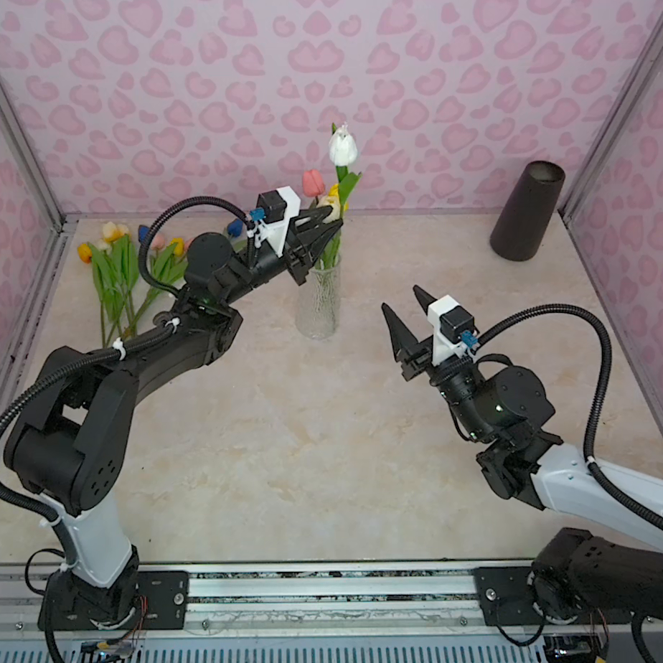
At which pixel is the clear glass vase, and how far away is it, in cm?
(318, 311), 101.2 cm
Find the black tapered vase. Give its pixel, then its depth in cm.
(532, 197), 103.4 cm
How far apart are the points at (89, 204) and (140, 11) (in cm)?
48.7
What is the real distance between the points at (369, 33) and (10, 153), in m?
0.74
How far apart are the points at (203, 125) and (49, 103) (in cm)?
29.7
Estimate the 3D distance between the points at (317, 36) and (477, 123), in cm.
38.1
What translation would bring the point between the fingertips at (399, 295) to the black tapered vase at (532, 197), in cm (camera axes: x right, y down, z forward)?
32.0, -17.0, 29.4
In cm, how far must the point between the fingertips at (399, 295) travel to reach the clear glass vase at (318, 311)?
29.2
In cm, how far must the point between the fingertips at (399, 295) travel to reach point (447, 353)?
10.5
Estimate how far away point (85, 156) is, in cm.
113.6
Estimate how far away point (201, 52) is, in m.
0.97
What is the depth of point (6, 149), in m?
1.07
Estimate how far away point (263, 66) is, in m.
1.00
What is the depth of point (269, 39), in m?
0.96
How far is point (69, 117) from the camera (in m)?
1.06
